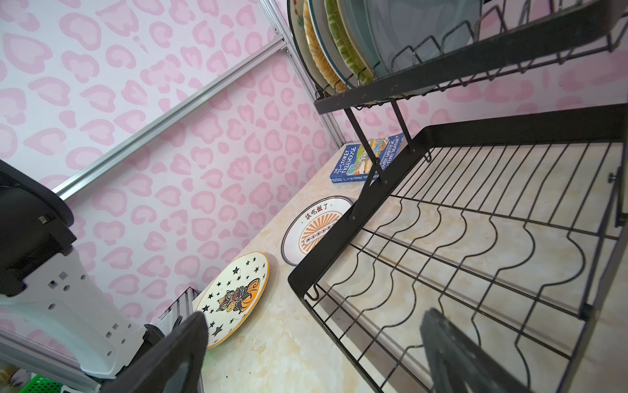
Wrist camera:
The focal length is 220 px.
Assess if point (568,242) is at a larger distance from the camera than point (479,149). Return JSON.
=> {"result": false}
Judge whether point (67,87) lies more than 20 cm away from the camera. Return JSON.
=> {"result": true}
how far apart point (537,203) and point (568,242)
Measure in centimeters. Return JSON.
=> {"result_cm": 6.0}
